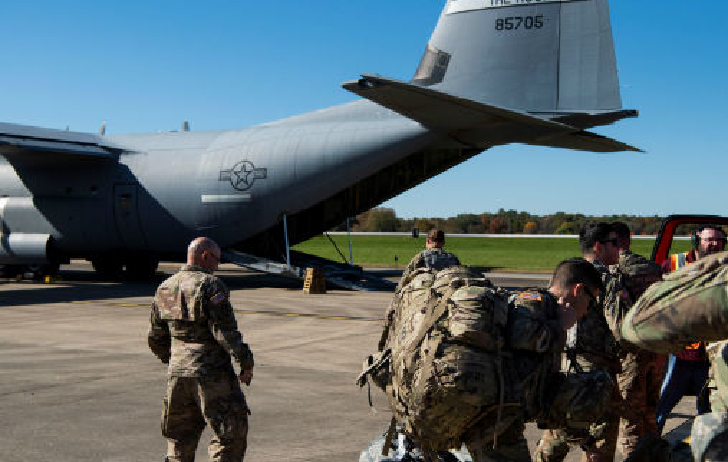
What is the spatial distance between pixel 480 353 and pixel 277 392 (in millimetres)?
5753

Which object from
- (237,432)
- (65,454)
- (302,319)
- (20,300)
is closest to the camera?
(237,432)

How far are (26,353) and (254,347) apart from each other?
3215 millimetres

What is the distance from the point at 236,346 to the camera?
17.6 feet

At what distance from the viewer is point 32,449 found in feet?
22.0

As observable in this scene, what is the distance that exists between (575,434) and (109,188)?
795 inches

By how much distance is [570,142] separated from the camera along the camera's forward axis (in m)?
17.9

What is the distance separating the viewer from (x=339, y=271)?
22.0 meters

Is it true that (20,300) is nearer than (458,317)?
No

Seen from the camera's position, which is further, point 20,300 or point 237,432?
point 20,300

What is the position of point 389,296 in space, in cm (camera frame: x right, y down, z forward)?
(67, 168, 2033)

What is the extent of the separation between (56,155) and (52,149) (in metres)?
0.75

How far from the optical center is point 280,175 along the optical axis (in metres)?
20.2

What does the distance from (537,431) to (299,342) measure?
5907 millimetres

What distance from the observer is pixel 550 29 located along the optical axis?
16.9 meters

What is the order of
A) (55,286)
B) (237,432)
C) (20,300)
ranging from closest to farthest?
1. (237,432)
2. (20,300)
3. (55,286)

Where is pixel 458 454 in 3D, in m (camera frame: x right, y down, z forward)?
(0.67, 1.58, 5.57)

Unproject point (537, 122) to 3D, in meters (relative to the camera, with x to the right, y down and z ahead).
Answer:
(3.59, -2.24, 16.17)

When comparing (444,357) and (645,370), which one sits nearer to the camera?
(444,357)

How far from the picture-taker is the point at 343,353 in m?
11.6

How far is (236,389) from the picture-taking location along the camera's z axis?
216 inches

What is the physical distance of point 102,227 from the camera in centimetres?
2277

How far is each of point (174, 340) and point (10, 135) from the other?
1861 cm
